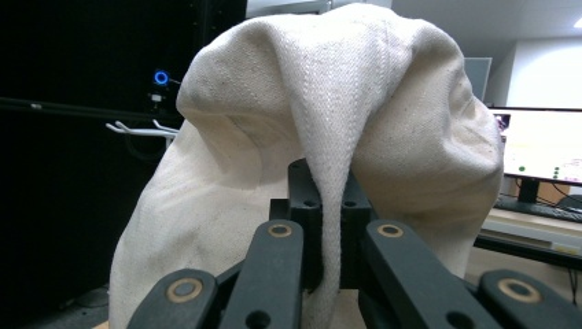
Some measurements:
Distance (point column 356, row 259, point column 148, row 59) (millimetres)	1489
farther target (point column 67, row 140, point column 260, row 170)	point column 67, row 140
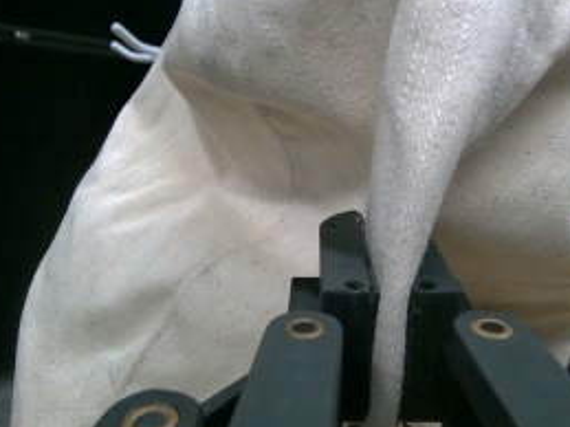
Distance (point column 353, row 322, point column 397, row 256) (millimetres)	14
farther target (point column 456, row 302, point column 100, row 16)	point column 100, row 16
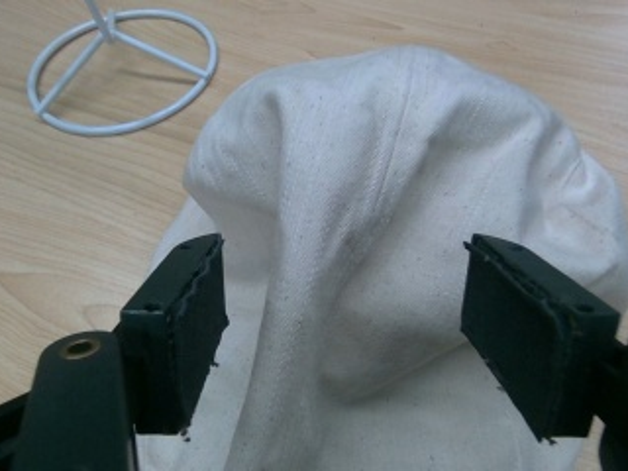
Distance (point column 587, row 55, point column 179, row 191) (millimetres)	297
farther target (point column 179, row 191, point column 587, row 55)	point column 587, row 55
